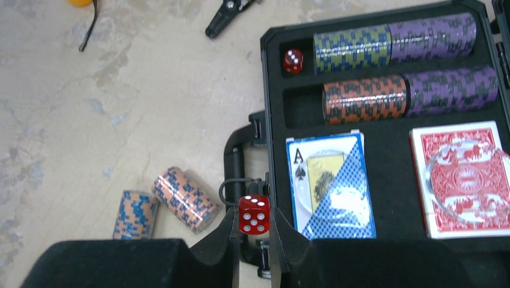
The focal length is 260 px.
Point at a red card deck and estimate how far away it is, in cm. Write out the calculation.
Pixel: (463, 180)
Edges: (457, 124), (469, 237)
Size in the image = √((469 − 457)² + (237 − 124)²) = 114 px
Physical size ≈ 9.1 cm
Depth = focal length × physical size / size in the image = 260 × 9.1 / 114 = 20.8 cm
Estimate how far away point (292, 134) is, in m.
0.244
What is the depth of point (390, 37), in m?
0.229
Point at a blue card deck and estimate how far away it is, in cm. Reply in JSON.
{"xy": [329, 192], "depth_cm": 21.8}
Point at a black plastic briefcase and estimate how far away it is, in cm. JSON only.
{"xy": [267, 72], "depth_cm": 26.2}
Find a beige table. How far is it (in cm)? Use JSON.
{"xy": [120, 120], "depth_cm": 34.2}
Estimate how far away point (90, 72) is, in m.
0.364
